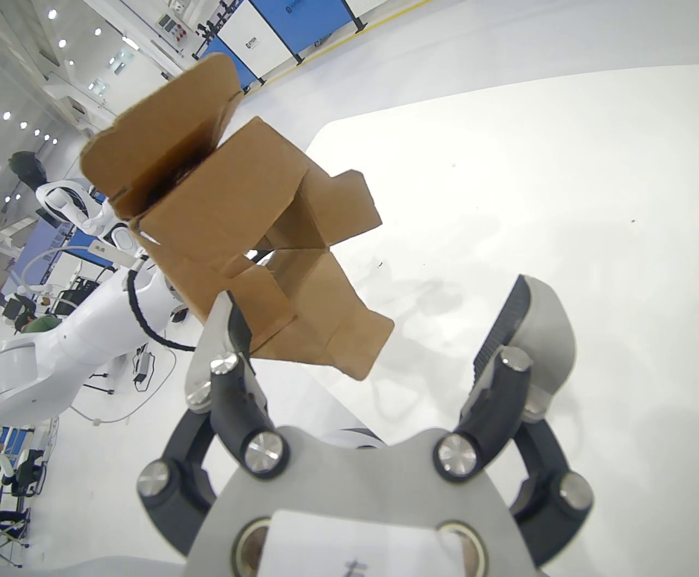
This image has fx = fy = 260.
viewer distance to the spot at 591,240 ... 28.0 cm
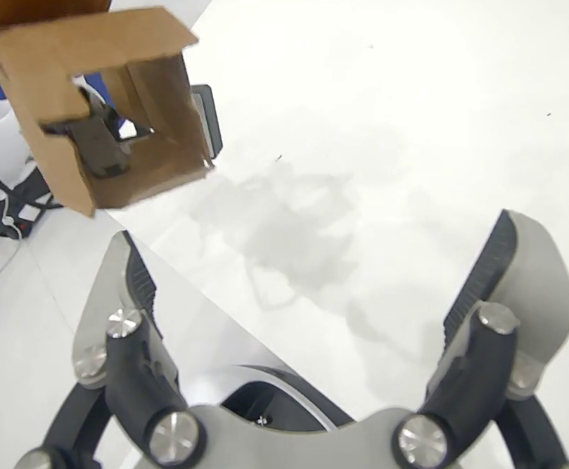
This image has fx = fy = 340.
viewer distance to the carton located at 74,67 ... 13.6 cm
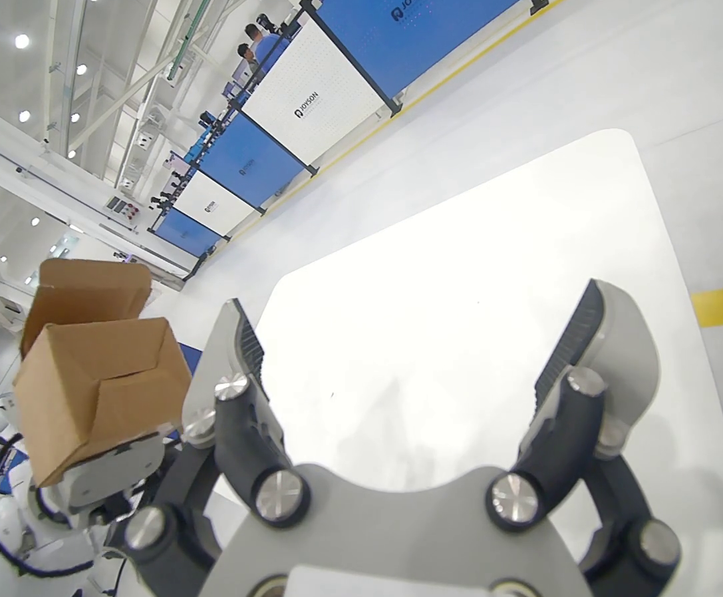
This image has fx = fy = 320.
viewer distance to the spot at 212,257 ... 660.2 cm
